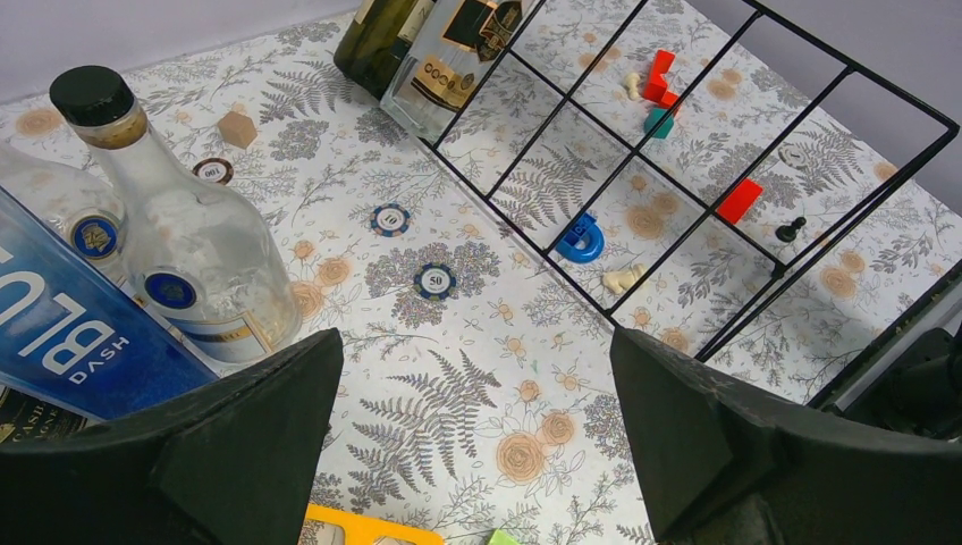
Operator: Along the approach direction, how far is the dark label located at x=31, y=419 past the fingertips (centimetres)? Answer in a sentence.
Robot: The forward offset of the dark label located at x=31, y=419 from the gripper's fingertips along the gripper's pointing direction is 4.3 centimetres.
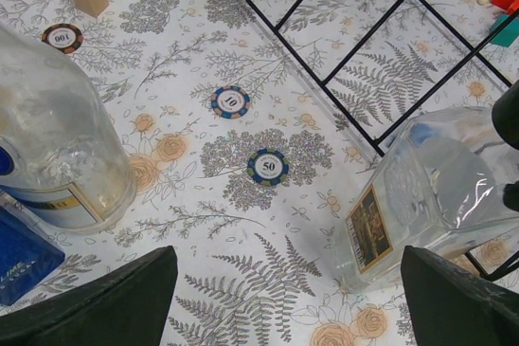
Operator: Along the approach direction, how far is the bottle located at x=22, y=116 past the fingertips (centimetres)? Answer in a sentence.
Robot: The forward offset of the bottle located at x=22, y=116 from the gripper's fingertips along the gripper's pointing direction is 9.8 centimetres.
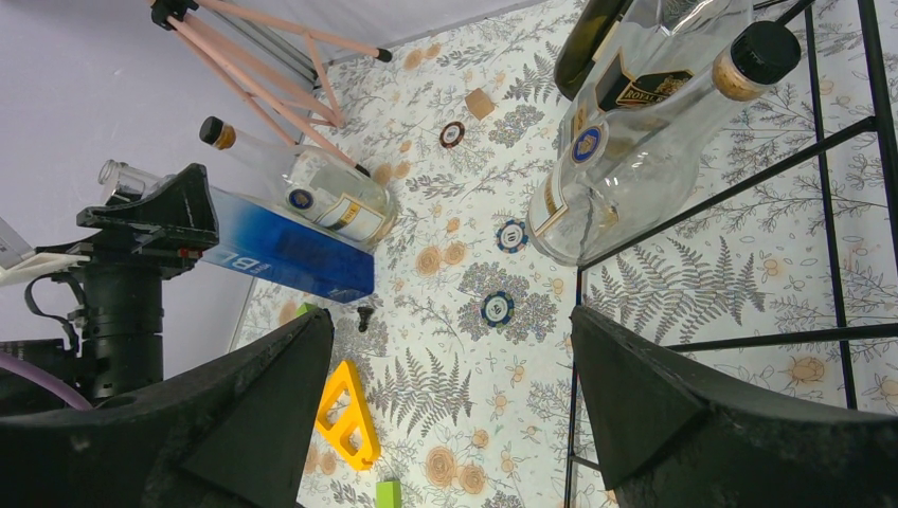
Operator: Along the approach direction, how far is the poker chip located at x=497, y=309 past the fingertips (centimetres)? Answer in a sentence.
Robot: The forward offset of the poker chip located at x=497, y=309 from the gripper's fingertips along the gripper's pointing direction is 19.5 centimetres.
